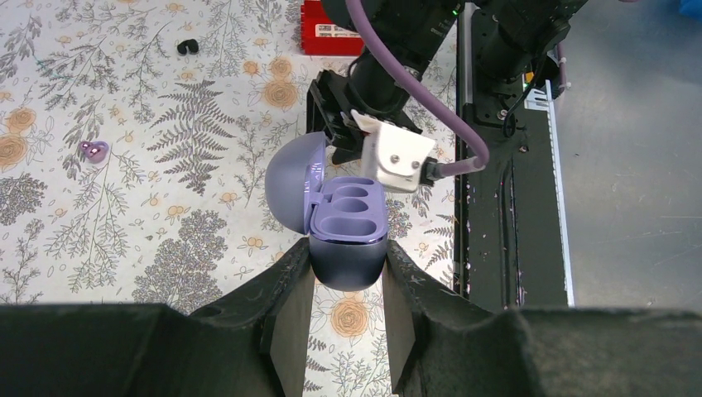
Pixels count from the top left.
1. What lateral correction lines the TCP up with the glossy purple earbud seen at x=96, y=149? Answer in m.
Best guess: 0.288 metres to the left.
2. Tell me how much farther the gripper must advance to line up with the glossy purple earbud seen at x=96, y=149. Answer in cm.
Approx. 22.0 centimetres.
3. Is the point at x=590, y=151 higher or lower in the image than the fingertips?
The point at x=590, y=151 is higher in the image.
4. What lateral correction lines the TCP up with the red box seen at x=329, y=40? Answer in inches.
Roughly 1.1 inches to the left.
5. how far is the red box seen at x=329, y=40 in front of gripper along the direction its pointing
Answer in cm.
I'd say 38.4 centimetres.
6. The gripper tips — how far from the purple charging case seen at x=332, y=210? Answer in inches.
Roughly 1.1 inches.
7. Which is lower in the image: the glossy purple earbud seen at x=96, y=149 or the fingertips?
The fingertips are lower in the image.
